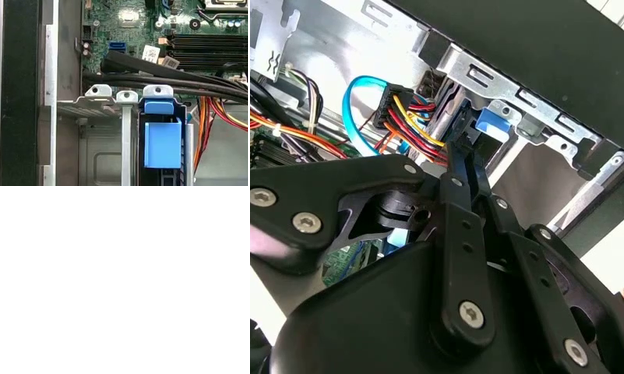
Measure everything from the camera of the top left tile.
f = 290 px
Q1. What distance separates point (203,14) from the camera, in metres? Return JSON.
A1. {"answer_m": 0.315}

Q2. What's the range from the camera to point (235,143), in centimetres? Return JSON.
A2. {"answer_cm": 31.0}

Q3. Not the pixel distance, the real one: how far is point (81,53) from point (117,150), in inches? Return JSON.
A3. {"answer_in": 4.3}

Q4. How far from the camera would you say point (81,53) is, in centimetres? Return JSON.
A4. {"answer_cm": 32.0}

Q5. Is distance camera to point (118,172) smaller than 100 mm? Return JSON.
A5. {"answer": false}

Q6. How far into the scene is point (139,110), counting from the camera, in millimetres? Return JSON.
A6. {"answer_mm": 180}

